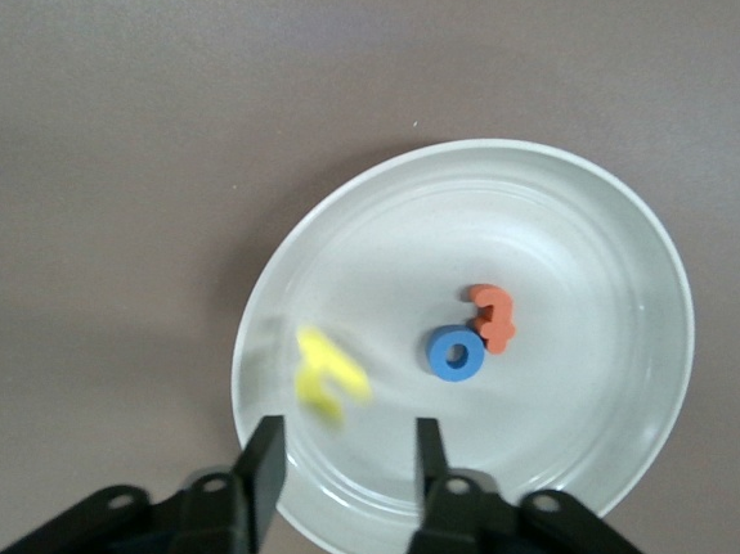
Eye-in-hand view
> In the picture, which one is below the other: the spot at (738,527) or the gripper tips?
the spot at (738,527)
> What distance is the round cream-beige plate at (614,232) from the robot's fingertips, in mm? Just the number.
139
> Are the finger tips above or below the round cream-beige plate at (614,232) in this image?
below
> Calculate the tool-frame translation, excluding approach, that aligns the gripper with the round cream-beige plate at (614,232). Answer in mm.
right by 109, up by 68
